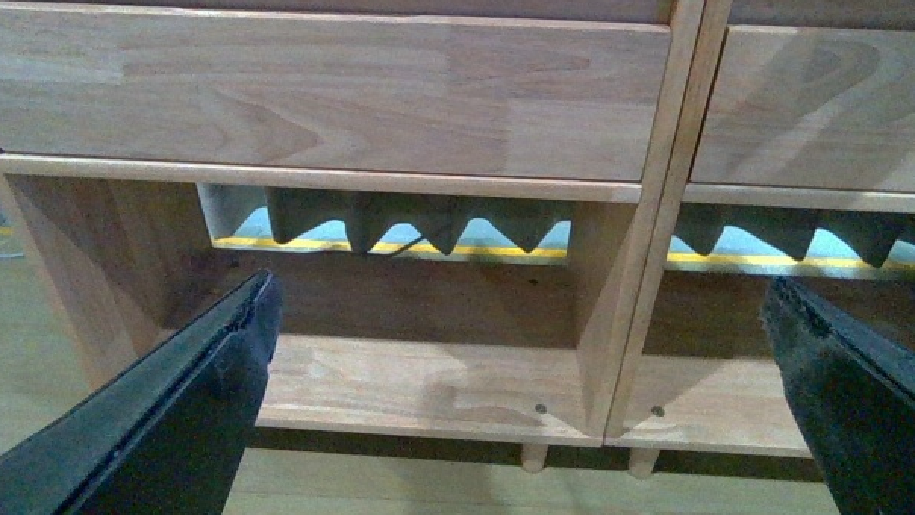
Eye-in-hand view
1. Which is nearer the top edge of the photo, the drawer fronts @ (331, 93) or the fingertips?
The drawer fronts @ (331, 93)
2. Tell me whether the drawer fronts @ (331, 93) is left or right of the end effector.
Left
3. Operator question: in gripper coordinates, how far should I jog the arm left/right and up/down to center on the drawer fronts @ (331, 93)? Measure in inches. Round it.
Left by 4 in / down by 4 in
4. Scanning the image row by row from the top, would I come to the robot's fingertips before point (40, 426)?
Yes
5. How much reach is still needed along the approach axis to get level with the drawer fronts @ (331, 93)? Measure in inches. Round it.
14 in
